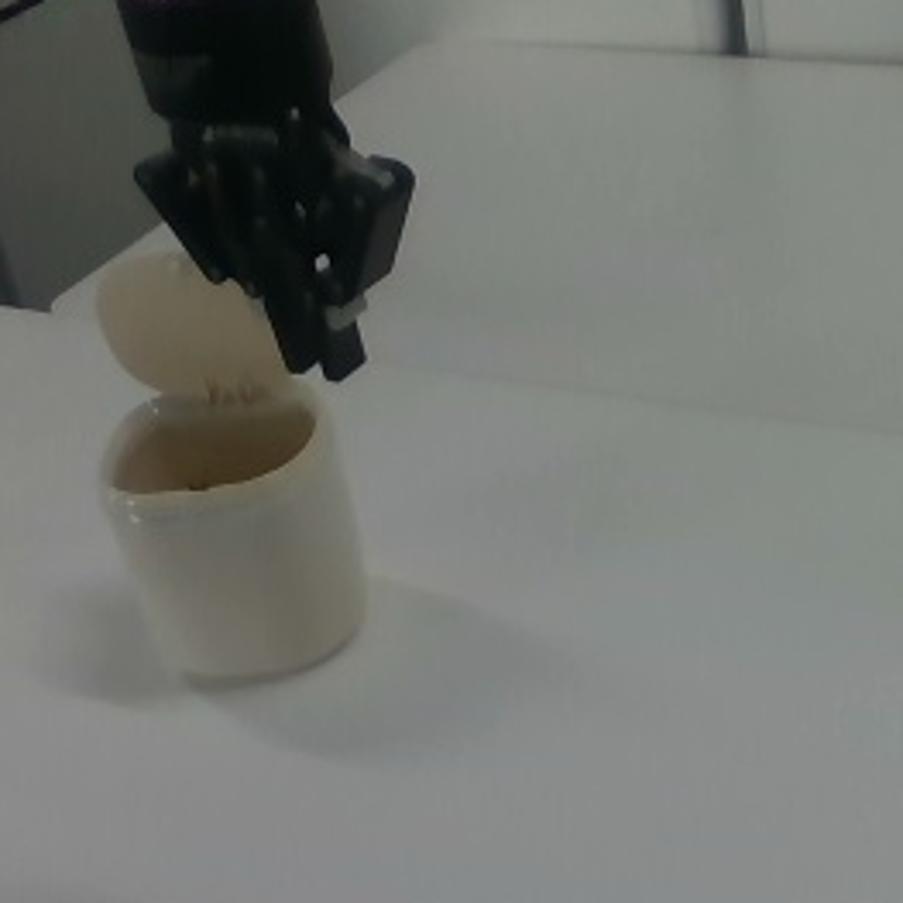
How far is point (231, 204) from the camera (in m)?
0.848
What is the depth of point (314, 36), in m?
0.810
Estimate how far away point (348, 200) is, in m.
0.819
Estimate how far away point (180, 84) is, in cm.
79.6
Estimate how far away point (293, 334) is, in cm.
89.2
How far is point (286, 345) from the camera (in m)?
0.890
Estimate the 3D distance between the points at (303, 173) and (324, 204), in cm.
2.1
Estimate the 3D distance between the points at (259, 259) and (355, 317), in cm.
4.6
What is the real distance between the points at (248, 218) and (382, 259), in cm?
5.8
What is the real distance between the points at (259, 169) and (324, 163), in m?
0.027
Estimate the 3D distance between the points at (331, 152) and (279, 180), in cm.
2.5
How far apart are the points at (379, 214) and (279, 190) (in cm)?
4.3
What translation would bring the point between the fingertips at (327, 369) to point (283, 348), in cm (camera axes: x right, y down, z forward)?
-1.8, -0.8, -0.9
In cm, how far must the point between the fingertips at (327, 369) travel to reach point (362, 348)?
2.4
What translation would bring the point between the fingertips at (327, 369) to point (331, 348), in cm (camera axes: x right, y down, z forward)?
0.5, -0.7, -2.3
